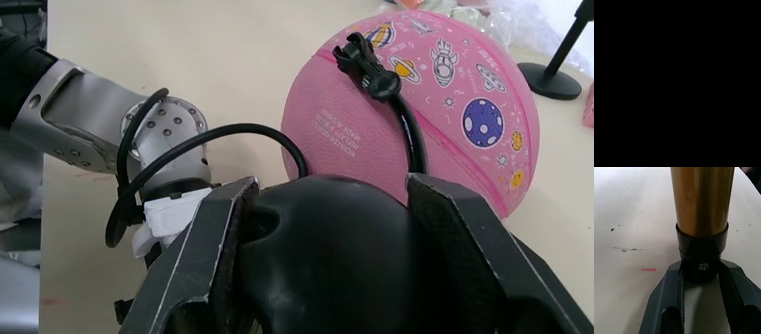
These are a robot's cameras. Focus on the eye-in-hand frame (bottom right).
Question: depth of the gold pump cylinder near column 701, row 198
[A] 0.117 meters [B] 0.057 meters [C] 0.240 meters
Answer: B

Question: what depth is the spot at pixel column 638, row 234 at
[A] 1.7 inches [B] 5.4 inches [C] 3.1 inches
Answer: B

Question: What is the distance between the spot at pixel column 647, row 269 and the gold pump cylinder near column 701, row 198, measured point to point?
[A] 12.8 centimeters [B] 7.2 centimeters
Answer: B

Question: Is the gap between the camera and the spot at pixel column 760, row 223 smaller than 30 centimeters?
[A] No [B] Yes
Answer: B

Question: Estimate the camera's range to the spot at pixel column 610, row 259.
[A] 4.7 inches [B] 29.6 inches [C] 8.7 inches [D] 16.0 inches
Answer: A

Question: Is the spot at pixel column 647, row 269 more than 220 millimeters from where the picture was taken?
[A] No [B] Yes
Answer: A

